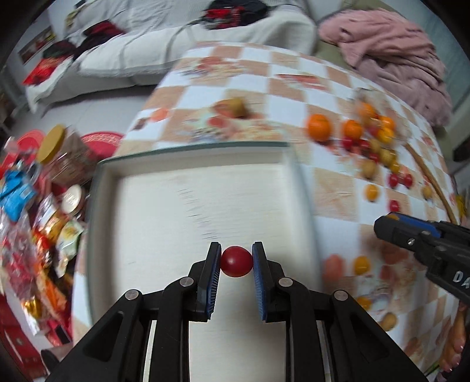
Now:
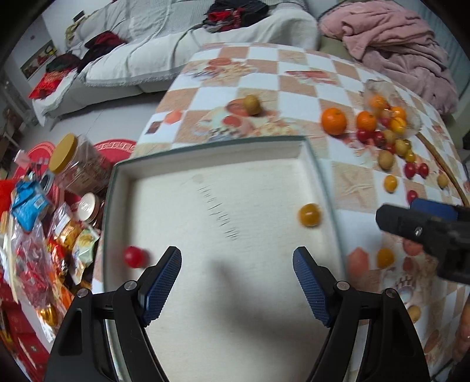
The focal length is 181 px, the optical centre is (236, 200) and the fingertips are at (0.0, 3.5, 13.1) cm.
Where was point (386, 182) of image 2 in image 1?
[368, 191]
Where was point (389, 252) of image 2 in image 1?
[366, 260]
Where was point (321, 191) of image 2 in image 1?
[301, 197]
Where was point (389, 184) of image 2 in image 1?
[370, 192]
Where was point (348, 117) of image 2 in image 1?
[333, 124]
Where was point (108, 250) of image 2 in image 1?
[92, 246]
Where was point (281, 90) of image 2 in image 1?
[270, 93]
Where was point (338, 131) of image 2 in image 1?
[322, 138]
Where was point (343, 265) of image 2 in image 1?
[319, 270]
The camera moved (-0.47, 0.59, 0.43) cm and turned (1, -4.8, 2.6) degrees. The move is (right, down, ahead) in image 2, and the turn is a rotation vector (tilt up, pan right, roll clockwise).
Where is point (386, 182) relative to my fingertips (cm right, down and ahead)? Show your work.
In image 1: (368, 191)
Lens distortion: too large to triangulate
Estimated depth ≈ 17.2 cm
Right of the camera ≈ 19.1 cm
Down from the camera ≈ -2.4 cm
Offset = (right, down, depth) - fingertips = (19.1, -2.4, 17.2) - (0.0, 3.5, 13.1) = (19.1, -5.9, 4.1) cm
Would the fingertips close on that exact spot? no
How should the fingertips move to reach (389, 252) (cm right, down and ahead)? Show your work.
In image 1: (366, 260)
Lens distortion: too large to triangulate
Estimated depth ≈ 13.6 cm
Right of the camera ≈ 16.2 cm
Down from the camera ≈ 5.5 cm
Offset = (right, down, depth) - fingertips = (16.2, 5.5, 13.6) - (0.0, 3.5, 13.1) = (16.2, 2.0, 0.5) cm
Would the fingertips close on that exact spot? no
